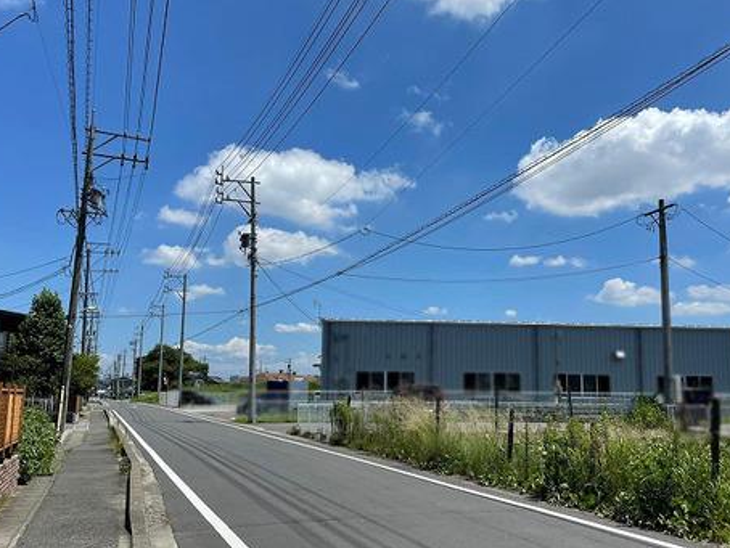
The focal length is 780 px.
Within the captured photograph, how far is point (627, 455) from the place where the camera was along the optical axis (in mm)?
11599

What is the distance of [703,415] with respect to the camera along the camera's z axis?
3269mm

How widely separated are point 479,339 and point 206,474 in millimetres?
29042

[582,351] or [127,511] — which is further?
[582,351]

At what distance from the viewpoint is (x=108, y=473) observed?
17.7 meters

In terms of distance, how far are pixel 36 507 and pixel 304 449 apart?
11.3 m

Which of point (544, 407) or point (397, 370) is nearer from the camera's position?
point (544, 407)

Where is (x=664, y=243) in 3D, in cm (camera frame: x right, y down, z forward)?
(921, -93, 2356)

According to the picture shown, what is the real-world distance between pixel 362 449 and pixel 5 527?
13.4 m

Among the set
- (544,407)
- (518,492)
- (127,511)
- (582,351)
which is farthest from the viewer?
(582,351)

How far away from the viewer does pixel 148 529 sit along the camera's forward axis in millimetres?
9900

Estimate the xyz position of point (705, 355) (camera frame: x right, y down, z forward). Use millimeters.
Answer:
(2497, 604, 5622)

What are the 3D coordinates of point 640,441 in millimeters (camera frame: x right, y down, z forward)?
(4351, 2641, 12140)

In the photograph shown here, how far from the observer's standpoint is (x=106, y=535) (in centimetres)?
1002

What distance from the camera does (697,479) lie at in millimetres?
10006

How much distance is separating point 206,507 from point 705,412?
1012 cm

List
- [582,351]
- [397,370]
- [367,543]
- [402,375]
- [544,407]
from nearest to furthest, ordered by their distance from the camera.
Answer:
[367,543] → [544,407] → [582,351] → [402,375] → [397,370]

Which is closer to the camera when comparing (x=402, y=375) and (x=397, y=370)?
(x=402, y=375)

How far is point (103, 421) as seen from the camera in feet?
153

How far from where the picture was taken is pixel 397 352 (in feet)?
140

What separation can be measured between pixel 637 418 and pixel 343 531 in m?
6.13

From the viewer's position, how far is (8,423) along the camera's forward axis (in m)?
12.3

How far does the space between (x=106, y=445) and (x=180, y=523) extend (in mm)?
16817
